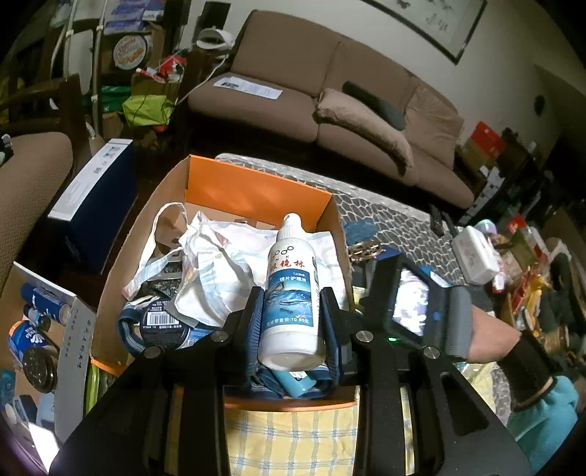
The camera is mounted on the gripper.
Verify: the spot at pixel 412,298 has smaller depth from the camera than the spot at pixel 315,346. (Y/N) N
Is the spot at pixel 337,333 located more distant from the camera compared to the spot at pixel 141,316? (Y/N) N
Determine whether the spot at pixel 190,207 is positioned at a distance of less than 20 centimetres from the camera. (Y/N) N
